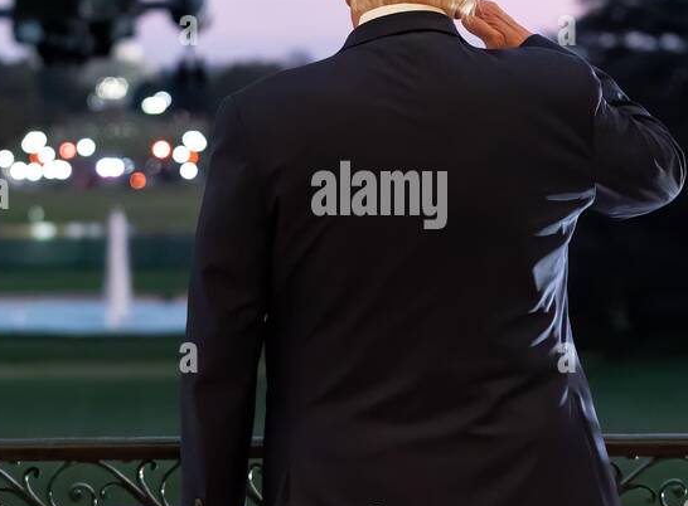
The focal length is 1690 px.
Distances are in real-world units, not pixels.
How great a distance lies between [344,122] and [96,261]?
67857 mm

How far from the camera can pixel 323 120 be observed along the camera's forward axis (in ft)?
7.62

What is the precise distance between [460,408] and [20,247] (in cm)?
6710

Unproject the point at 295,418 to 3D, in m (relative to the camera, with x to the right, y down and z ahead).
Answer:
(-0.07, 0.24, 2.42)

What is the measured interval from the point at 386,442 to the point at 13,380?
5497 cm

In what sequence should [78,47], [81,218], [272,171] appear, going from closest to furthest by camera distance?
[272,171]
[78,47]
[81,218]

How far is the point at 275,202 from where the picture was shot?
2.34m

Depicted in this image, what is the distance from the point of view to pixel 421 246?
2303 mm

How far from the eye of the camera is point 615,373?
50776 mm

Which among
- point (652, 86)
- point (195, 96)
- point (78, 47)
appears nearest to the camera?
point (78, 47)

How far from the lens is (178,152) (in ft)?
189

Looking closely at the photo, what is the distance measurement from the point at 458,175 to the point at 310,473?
477 millimetres

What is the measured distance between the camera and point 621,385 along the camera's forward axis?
164 ft

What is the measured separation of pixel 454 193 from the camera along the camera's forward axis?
2.31 metres

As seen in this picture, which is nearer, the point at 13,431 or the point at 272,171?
the point at 272,171

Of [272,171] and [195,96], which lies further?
[195,96]

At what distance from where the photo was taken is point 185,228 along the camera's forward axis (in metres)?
70.7

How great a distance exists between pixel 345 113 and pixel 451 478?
20.8 inches

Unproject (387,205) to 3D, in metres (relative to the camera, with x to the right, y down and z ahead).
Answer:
(0.06, -0.06, 2.30)

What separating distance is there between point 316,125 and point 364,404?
0.39 metres

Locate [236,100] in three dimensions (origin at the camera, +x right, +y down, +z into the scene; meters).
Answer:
(-0.15, -0.21, 2.35)

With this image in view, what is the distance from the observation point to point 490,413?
236cm

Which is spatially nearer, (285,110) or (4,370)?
(285,110)
